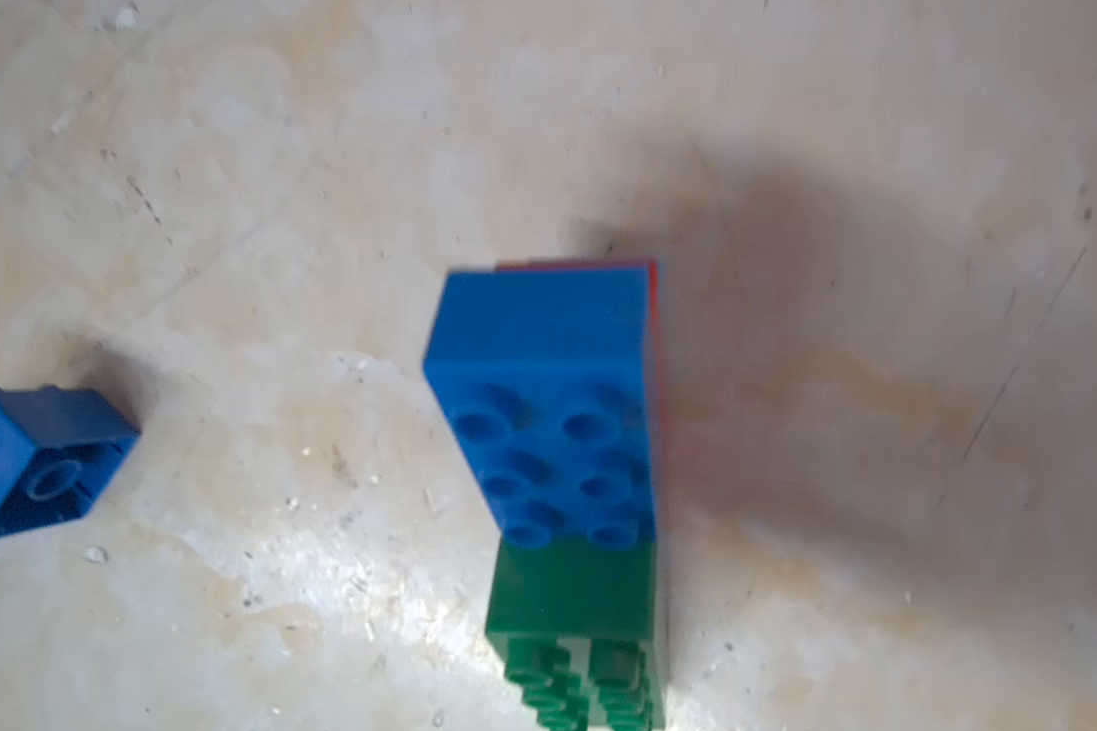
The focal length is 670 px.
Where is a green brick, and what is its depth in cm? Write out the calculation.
Location: (575, 632)
Edge pixels: (491, 641), (664, 645)
Size in the image = √((664 − 491)² + (645 − 641)²) = 173 px
Real size ≈ 3.2 cm
Distance from the camera = focal length × real size ÷ size in the image = 670 × 3.2 ÷ 173 = 12.4 cm
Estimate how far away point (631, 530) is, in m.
0.121
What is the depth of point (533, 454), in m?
0.107
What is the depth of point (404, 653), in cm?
19.2
